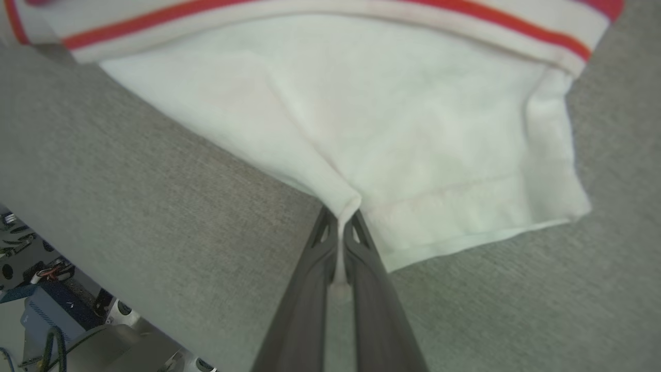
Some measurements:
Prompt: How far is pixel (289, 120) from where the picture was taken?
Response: ~95 mm

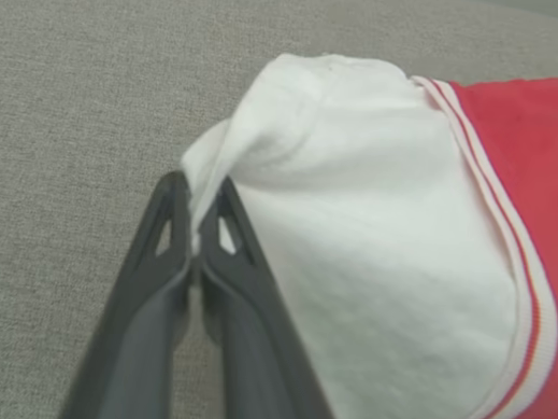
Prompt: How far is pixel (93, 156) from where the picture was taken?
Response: ~236 mm

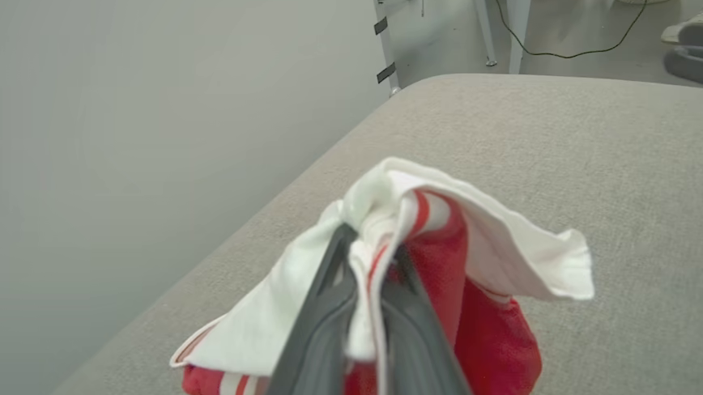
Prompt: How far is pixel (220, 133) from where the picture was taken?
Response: ~603 mm

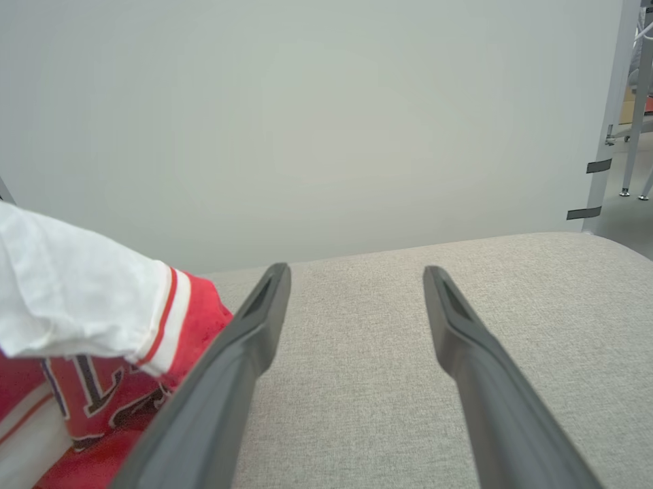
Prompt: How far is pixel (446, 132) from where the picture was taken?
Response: ~586 mm

